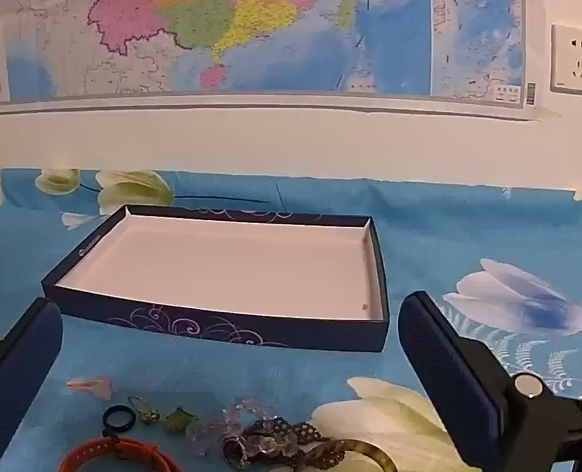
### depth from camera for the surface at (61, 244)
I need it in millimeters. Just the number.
439

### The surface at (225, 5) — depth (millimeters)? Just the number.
451

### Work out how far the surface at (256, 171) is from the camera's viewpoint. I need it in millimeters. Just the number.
549

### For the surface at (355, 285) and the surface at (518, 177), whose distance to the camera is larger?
surface at (518, 177)

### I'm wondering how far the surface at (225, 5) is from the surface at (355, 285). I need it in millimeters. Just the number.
364

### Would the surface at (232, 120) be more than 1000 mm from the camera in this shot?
No.

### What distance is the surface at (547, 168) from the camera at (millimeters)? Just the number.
500

